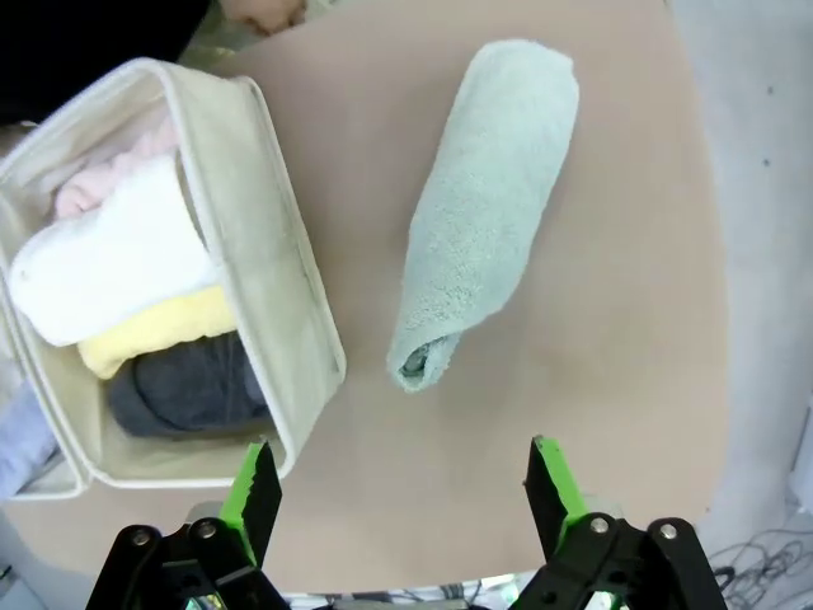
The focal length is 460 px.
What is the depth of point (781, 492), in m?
1.421
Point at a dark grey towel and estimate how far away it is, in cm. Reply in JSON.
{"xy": [187, 388], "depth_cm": 34.1}
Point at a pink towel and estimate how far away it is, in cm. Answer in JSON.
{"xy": [83, 193], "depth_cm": 29.0}
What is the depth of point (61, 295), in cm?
26.5
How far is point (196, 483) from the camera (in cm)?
29.7
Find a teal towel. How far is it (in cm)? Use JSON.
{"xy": [510, 126], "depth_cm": 24.2}
